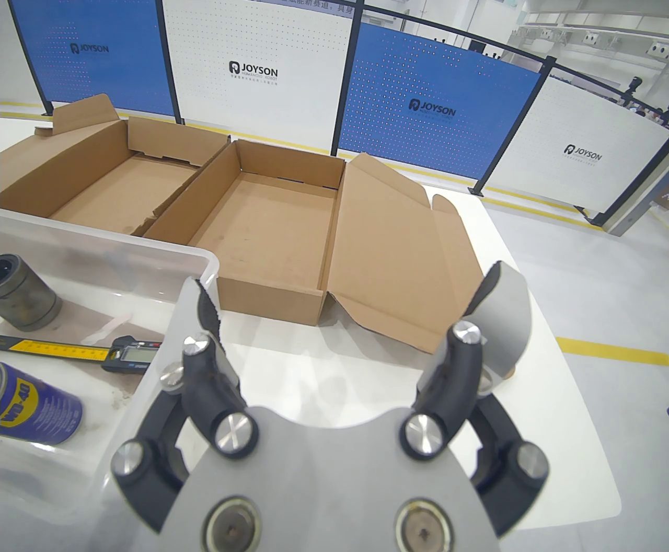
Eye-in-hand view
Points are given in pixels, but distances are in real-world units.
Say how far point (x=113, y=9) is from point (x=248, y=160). 8.9 ft.
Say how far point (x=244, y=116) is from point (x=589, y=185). 11.0 ft.
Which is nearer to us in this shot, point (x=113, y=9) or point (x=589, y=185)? Point (x=113, y=9).
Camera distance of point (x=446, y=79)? 6.1 ft.
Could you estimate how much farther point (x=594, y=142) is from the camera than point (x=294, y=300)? 5.6 ft.
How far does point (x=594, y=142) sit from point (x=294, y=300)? 10.1 ft.
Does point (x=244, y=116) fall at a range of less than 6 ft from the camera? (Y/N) N.
